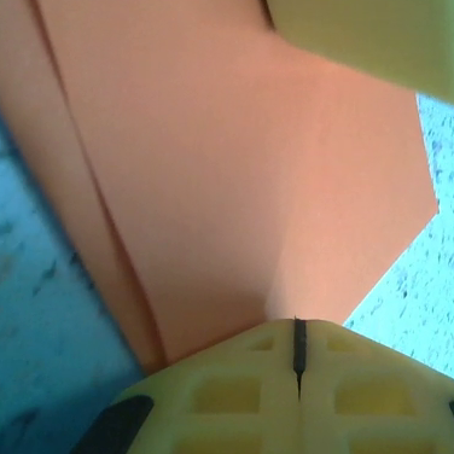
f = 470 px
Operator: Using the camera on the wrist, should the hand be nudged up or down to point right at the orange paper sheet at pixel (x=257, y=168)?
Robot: up
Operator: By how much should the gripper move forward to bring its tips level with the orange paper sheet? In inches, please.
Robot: 0.4 inches
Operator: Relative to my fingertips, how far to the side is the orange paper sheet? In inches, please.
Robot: left 0.3 inches
